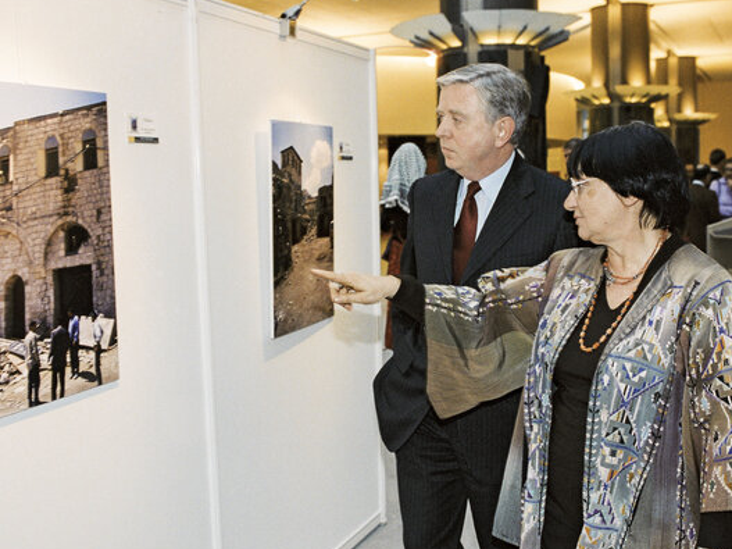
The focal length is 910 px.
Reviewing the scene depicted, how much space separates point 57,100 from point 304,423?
5.92 feet

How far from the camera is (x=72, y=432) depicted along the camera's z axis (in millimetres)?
2412

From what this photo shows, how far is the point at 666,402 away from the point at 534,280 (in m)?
0.55

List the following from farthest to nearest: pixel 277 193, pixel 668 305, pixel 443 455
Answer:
pixel 277 193 > pixel 443 455 > pixel 668 305

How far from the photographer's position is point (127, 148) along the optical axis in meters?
2.56

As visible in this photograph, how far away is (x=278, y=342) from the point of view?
3.42 metres

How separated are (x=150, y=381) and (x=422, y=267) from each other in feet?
2.89

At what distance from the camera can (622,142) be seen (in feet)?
6.26

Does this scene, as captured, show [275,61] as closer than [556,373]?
No

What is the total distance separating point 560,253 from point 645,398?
1.67ft

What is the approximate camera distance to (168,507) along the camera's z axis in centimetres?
282

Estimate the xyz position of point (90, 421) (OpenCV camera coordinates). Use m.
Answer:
(-0.76, 0.40, 2.47)

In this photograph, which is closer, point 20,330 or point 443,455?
point 20,330

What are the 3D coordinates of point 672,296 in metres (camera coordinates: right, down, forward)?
(0.62, 0.05, 1.85)

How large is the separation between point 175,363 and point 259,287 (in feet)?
1.81

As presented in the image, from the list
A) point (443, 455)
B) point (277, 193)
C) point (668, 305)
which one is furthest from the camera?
point (277, 193)

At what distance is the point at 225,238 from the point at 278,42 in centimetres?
80

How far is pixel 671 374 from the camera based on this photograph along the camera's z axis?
6.01 ft

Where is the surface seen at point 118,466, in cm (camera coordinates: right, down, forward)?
(-71, 55, 260)

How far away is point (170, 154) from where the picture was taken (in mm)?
2755

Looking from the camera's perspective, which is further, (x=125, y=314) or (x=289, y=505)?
(x=289, y=505)

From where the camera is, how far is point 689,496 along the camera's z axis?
1834mm

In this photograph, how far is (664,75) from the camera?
68.4 feet
